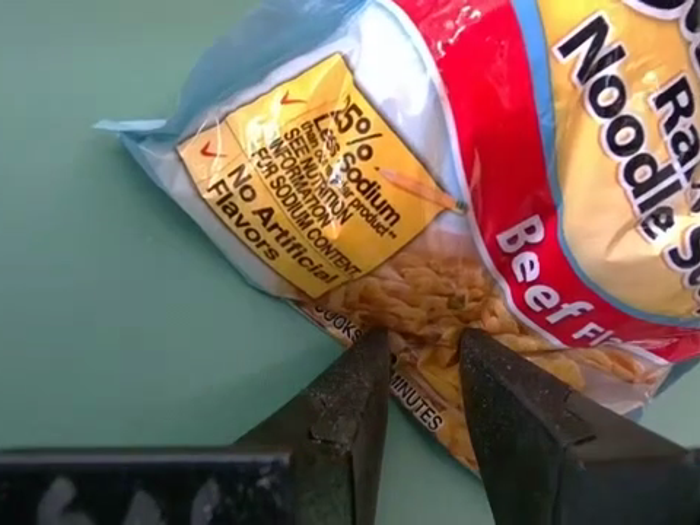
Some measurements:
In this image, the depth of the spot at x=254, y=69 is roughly 8.9 cm.
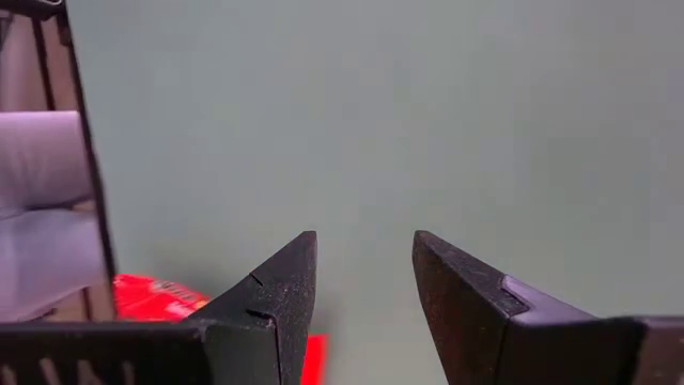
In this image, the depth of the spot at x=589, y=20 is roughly 14.2 cm.
